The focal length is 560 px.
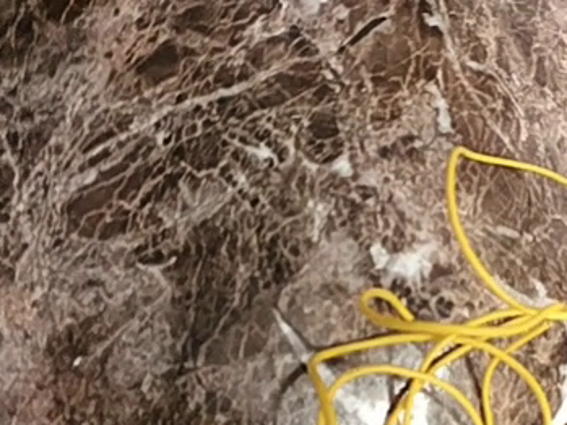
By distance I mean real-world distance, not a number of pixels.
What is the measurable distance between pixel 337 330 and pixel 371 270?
0.058ft

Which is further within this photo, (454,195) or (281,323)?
(454,195)

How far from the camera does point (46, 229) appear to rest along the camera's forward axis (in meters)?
0.12

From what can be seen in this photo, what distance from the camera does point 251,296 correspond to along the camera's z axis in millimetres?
127

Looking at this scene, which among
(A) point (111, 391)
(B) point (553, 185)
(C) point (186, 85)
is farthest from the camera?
(B) point (553, 185)

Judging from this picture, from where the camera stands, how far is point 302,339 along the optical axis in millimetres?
128

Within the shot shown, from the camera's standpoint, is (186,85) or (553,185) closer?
(186,85)

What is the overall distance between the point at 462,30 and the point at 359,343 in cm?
10.4

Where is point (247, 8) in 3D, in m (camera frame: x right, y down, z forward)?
(-0.011, -0.055, 0.144)

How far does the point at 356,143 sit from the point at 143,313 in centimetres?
6.8

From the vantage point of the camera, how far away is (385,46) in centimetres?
15.4

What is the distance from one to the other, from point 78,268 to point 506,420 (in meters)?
0.12

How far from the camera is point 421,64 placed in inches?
6.17

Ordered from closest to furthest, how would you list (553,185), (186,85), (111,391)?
(111,391) < (186,85) < (553,185)

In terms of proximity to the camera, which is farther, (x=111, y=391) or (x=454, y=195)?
(x=454, y=195)

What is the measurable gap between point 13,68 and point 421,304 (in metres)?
0.12

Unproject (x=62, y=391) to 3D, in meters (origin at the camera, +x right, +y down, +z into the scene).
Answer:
(-0.049, 0.037, 0.110)

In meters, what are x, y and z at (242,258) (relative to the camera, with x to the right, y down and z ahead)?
(-0.009, 0.011, 0.128)

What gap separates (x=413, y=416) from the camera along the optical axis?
0.433ft

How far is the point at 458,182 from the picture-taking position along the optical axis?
152 mm

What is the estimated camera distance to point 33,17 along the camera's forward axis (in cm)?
12.5

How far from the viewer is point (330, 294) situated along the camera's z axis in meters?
0.13

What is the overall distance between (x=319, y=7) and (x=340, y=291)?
79 mm
